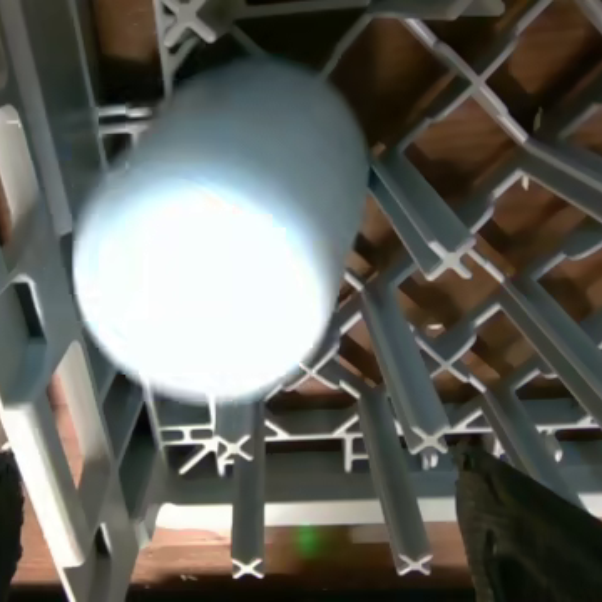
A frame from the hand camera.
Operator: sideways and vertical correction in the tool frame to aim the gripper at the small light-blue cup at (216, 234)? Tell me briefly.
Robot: Shift 0.2 centimeters left and 3.9 centimeters up.
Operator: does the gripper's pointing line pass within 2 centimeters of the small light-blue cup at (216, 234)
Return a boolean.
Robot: false
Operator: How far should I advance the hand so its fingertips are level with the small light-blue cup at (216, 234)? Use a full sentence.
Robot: Measured along the approach axis, the fingertips are short of the small light-blue cup at (216, 234) by 2.6 centimeters.
